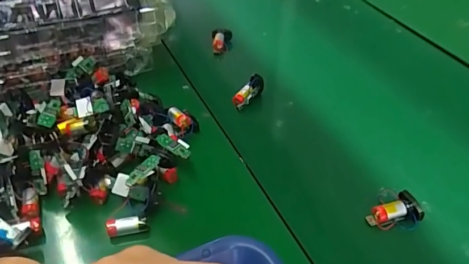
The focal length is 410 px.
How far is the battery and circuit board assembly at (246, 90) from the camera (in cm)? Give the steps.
Opposite edges: (262, 77), (235, 107)
True size: about 5.4 cm
Apparent size = sqrt((262 - 235)^2 + (107 - 77)^2) = 40 px
Distance from the camera = focal length * true size / apparent size = 410 * 5.4 / 40 = 55.4 cm
